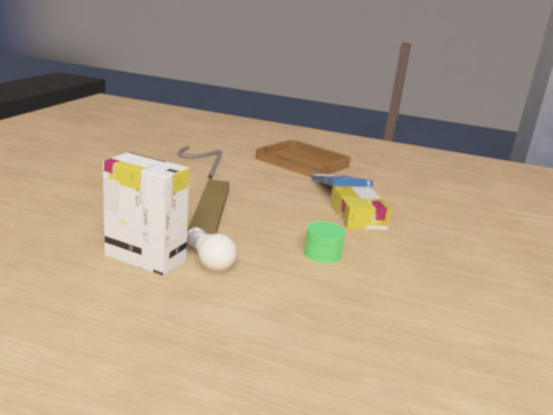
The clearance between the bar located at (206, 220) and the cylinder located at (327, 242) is 83 millimeters.
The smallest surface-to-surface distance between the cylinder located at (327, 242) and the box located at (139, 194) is 108 millimeters.
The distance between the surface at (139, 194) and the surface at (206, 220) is 106 millimeters.
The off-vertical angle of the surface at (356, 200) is 90°.
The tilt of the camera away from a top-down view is 68°.
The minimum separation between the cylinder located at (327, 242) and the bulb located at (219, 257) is 71 millimeters.
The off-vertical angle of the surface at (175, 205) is 0°.
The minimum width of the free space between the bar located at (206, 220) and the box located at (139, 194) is 38 millimeters.
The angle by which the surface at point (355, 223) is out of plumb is 0°.
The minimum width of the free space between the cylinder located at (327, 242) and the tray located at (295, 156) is 197 millimeters.
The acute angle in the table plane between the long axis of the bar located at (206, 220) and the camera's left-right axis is 89°.
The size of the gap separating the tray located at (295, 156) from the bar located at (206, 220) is 122 millimeters.
